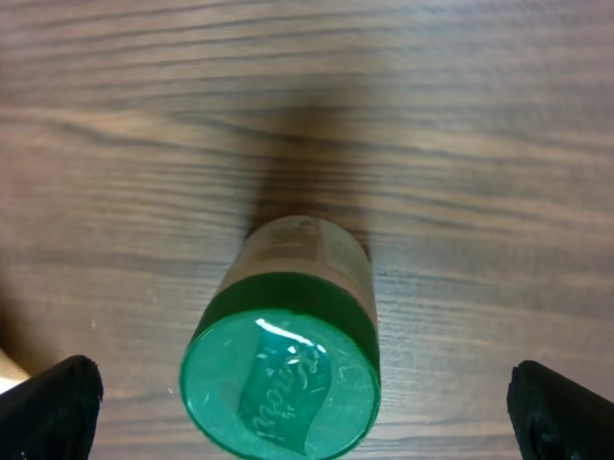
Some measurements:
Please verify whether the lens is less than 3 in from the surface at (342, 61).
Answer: No.
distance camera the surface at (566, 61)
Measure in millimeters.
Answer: 164
